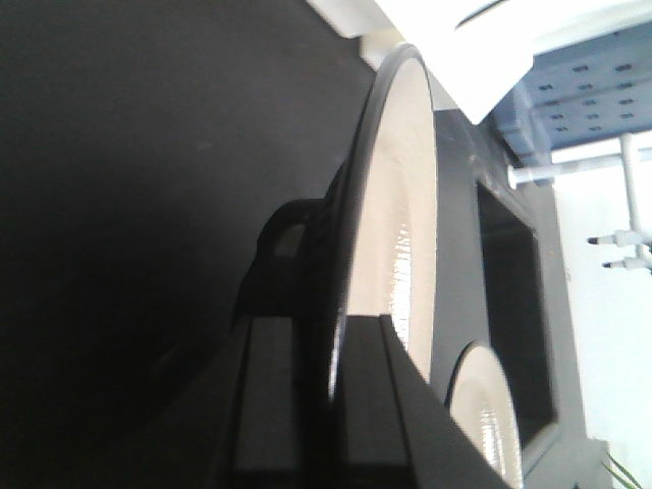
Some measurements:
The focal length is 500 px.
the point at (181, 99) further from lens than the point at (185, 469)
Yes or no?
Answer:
yes
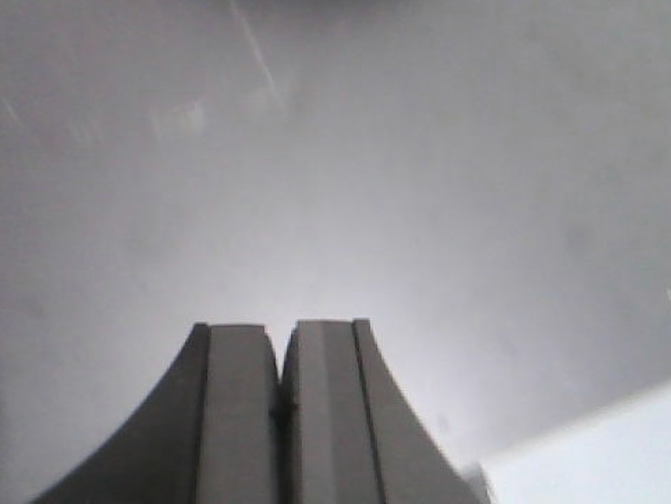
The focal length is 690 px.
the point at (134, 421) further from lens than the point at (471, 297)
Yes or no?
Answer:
no
